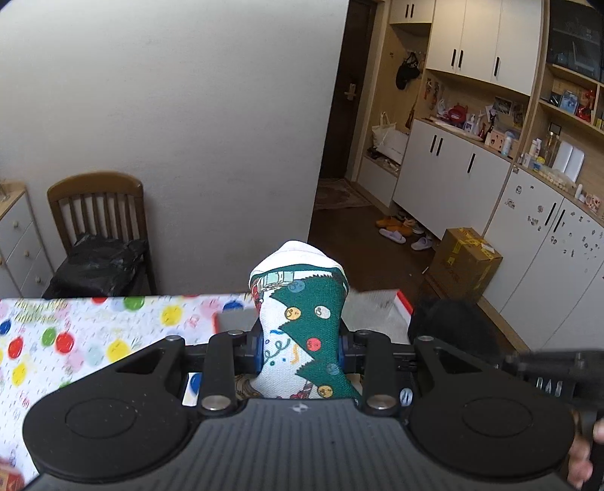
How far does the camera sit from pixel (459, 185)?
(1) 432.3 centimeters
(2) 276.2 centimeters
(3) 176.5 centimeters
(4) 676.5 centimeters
3

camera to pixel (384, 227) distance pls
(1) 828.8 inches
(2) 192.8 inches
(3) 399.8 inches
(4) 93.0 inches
4

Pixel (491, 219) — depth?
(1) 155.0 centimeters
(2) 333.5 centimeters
1

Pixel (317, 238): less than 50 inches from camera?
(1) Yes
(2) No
2

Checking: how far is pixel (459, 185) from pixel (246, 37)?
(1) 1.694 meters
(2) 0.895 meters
1

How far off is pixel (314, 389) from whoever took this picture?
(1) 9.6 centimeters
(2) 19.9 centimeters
1

